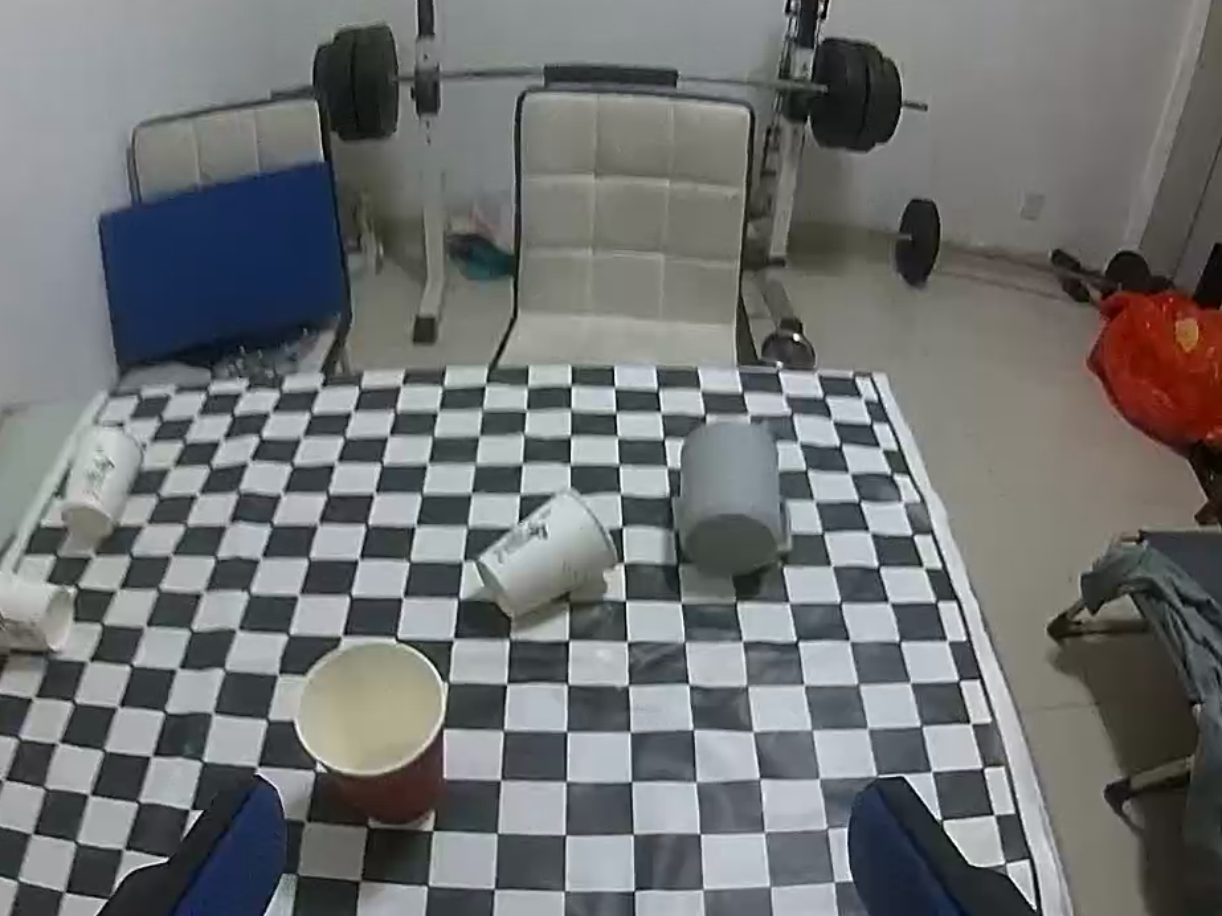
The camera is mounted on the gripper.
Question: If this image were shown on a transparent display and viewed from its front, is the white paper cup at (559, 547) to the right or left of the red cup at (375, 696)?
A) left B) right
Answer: B) right

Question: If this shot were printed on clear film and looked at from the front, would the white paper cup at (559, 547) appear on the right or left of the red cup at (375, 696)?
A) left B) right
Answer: B) right

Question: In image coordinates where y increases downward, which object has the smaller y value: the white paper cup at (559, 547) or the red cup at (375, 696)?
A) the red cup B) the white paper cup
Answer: B) the white paper cup

